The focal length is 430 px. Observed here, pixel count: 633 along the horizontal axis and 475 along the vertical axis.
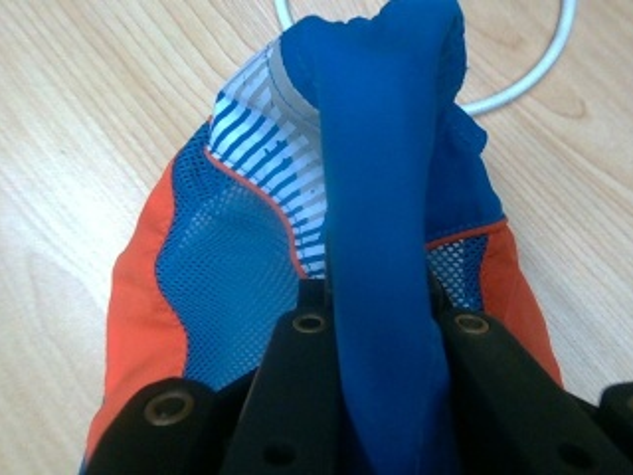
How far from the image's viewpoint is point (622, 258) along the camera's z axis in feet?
0.586

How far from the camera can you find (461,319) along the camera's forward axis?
0.254 ft

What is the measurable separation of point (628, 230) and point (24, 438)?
0.851ft

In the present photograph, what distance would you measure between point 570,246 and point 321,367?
0.157 meters

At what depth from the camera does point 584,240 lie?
0.590 feet

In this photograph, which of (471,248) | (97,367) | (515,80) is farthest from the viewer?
(515,80)

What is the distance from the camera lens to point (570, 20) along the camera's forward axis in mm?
194

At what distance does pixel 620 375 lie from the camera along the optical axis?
17.1cm

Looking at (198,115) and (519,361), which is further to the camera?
(198,115)

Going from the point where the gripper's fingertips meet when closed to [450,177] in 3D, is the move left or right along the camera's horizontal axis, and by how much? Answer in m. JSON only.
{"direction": "right", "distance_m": 0.029}

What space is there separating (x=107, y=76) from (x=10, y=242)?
0.083m

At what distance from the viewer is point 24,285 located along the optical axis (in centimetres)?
17.7

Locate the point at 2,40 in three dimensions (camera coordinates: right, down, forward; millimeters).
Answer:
(-142, -89, 195)

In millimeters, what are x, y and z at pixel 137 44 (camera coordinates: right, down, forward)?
(-81, -87, 194)

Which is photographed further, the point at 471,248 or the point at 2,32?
the point at 2,32

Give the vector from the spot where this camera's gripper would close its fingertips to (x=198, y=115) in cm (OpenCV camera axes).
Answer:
(-6.2, -6.0, 7.6)

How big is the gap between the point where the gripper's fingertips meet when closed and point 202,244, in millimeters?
48

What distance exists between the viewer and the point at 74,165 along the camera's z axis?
18.5cm

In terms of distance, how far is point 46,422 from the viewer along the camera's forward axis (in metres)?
0.168

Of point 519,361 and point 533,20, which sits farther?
point 533,20

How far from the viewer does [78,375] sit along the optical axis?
0.560 feet

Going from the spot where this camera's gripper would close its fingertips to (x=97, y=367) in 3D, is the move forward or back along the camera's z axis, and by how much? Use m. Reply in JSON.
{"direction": "forward", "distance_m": 0.059}

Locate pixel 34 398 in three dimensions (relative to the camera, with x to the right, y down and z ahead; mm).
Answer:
(-111, 64, 169)

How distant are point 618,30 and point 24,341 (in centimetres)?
29.2

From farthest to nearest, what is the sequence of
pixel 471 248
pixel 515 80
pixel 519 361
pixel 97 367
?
pixel 515 80
pixel 97 367
pixel 471 248
pixel 519 361

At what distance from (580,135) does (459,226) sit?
107 millimetres

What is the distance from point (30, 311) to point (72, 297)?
0.017 meters
